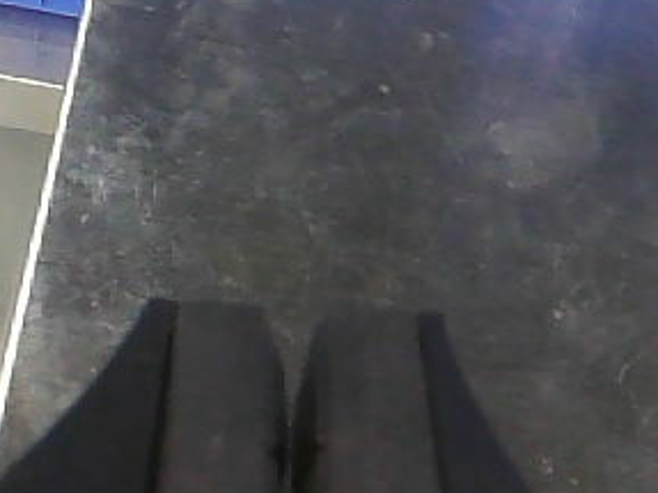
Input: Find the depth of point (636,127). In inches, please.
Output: 13
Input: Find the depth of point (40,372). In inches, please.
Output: 10
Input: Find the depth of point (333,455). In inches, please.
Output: 4
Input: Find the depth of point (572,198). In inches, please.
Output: 12
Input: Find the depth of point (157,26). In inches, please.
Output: 12
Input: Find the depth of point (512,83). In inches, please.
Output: 12
